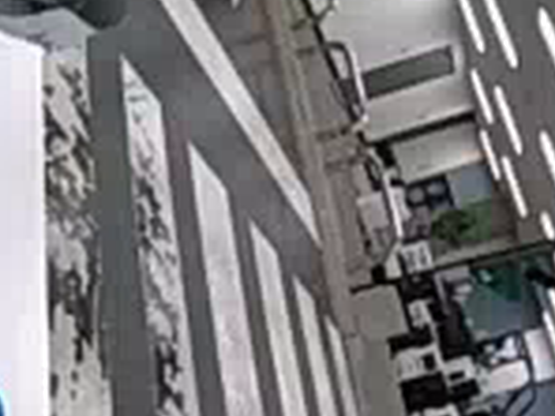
Question: Quick one: depth of the point at 500,294?
Answer: 9.48 meters

Question: Which of the point at 9,103 and the point at 200,35 is the camera farther from?
Answer: the point at 200,35

Question: Using depth, how far is the point at 133,339 from the point at 500,294?
Answer: 7.43 meters

Question: Which one is more in the foreground, the point at 305,324 or the point at 144,50?
Answer: the point at 144,50

Question: Find the depth of the point at 133,339.
Answer: 2.77 meters

Question: How far is the point at 301,305 from where the picture was taken?
Answer: 5.77 meters

